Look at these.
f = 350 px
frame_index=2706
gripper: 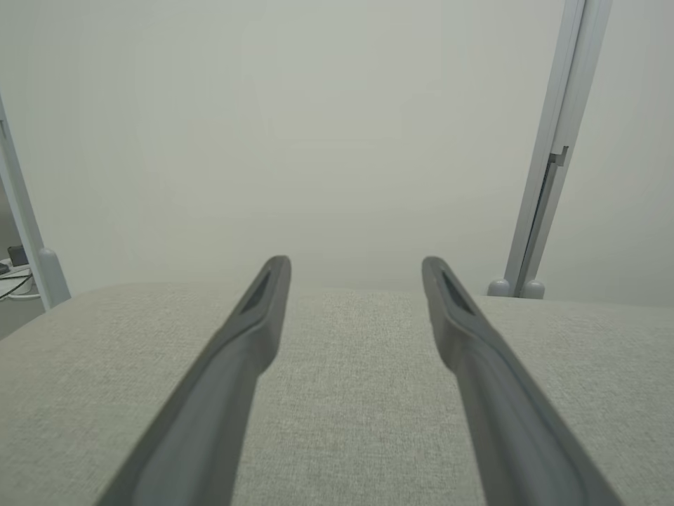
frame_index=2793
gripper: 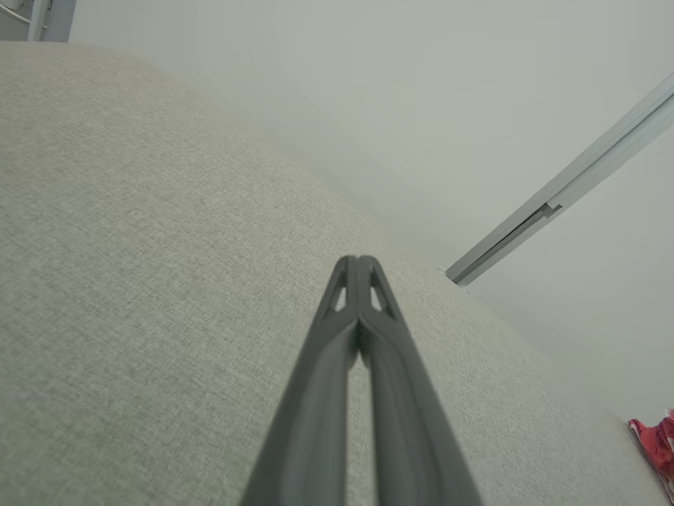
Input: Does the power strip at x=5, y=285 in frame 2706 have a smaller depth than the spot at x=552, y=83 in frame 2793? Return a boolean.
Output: false
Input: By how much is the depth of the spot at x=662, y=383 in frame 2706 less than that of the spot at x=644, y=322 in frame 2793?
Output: 45.9 centimeters
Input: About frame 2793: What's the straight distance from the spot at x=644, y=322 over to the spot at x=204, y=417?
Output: 92.6 centimeters
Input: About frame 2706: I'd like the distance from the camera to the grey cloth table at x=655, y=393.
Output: 23.8 centimeters
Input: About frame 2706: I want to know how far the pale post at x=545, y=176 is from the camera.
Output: 59.2 centimeters
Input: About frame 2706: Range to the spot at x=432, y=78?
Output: 54.5 centimeters
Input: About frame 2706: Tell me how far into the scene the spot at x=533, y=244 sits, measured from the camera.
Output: 64.6 centimeters
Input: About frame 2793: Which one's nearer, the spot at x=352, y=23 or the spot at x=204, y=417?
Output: the spot at x=204, y=417
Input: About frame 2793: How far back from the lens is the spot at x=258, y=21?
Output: 63.7 centimeters
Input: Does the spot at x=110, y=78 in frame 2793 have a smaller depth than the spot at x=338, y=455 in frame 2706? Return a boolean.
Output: false
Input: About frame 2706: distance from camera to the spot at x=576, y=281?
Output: 66.0 centimeters
